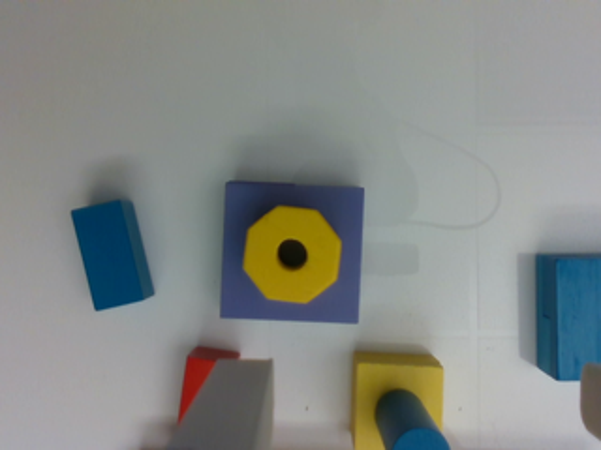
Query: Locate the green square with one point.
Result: This image doesn't seem to have a green square in it.
Query: What is the depth value of point (12, 209)? Use a full sentence.
Result: Measured from the camera, point (12, 209) is 362 millimetres away.
Query: Measure the straight-line distance from point (558, 390) to point (231, 314). Use a full sentence.
Result: distance from point (558, 390) to point (231, 314) is roughly 207 millimetres
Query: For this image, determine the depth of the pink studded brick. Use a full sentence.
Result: I can't find the pink studded brick in this picture.
